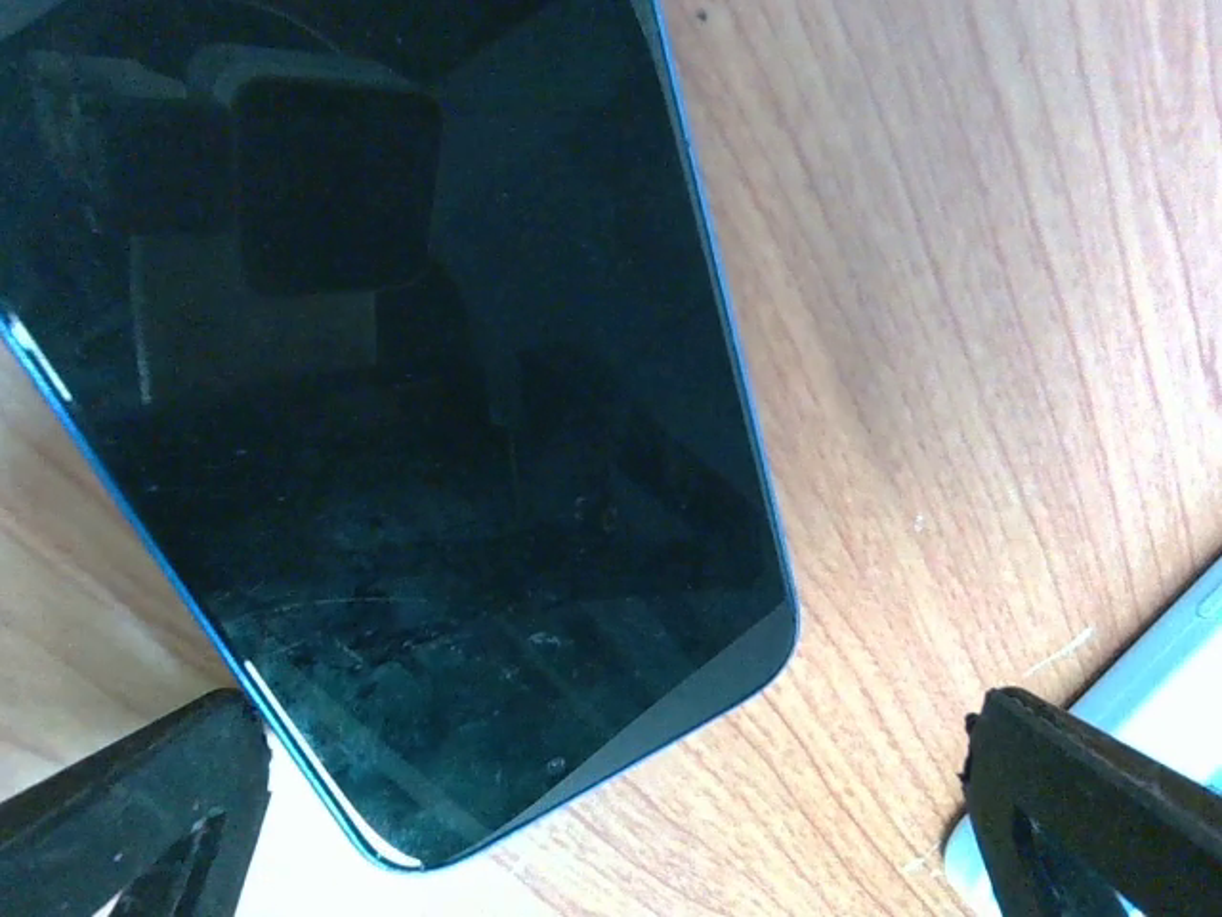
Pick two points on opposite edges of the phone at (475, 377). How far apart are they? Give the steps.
True size ≈ 7.7 cm
Opposite edges: (94, 466), (730, 319)
Apparent size = √((730 - 94)² + (466 - 319)²) = 653 px
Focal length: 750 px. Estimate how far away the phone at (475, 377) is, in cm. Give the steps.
Depth = focal length · true size / apparent size = 750 · 7.7 / 653 = 8.8 cm
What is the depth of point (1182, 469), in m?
0.155
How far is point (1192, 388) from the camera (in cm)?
14.7
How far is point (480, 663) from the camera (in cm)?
10.2
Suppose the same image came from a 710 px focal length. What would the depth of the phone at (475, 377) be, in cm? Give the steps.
Depth = focal length · true size / apparent size = 710 · 7.7 / 653 = 8.4 cm
